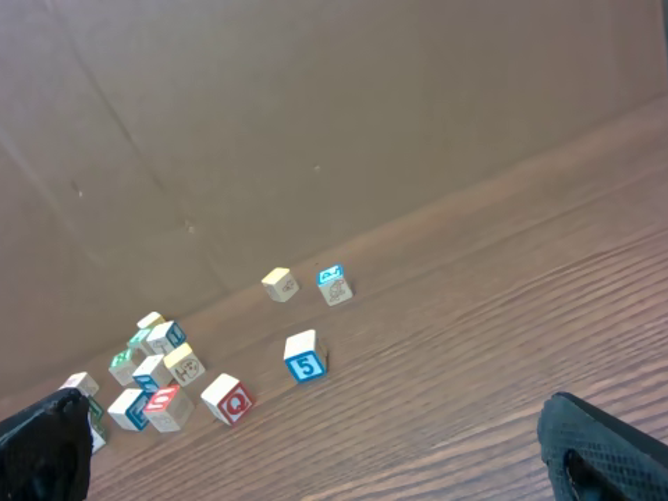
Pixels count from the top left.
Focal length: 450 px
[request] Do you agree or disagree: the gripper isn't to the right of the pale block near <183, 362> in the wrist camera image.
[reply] Disagree.
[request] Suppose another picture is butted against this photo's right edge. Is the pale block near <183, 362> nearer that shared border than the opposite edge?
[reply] No.
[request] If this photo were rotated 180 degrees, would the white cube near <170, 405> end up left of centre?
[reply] No.
